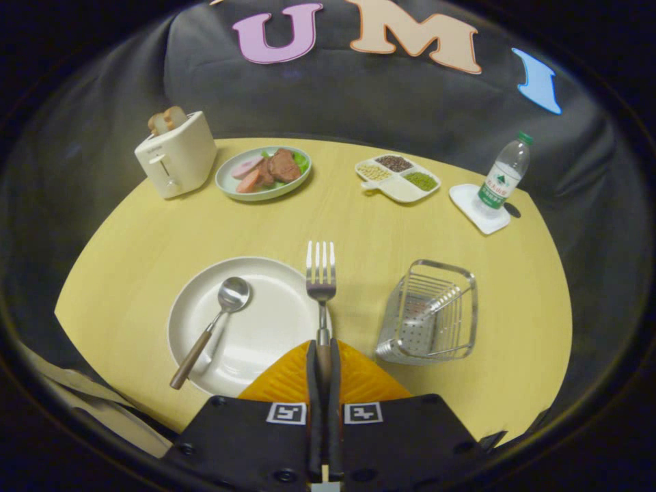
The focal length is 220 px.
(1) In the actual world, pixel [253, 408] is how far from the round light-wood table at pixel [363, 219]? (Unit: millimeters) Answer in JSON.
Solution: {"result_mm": 352}
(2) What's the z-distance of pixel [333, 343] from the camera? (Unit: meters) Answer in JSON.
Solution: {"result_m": 0.128}
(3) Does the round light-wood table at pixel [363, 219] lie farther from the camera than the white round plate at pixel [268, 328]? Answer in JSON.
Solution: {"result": true}
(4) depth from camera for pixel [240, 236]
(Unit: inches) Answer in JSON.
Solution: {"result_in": 14.1}
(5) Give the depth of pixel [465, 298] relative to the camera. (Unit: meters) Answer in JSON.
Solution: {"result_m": 0.278}
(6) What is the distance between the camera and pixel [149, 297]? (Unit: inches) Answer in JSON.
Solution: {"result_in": 11.0}
